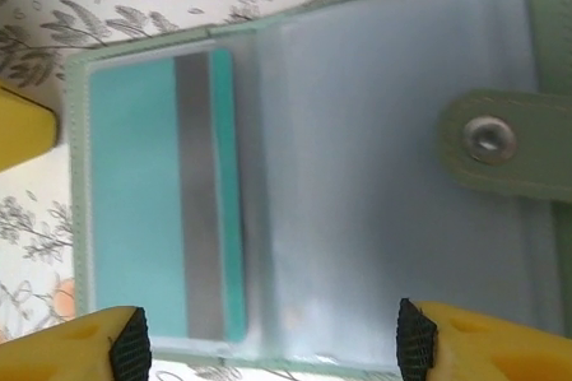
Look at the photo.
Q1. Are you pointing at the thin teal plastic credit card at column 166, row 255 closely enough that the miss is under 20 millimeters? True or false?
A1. false

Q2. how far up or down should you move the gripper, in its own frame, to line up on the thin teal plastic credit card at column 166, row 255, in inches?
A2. 1.0 inches down

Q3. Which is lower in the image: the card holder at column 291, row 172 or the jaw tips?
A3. the jaw tips

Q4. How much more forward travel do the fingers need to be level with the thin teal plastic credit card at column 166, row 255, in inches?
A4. about 2.1 inches

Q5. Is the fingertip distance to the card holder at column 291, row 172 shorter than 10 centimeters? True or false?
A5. true

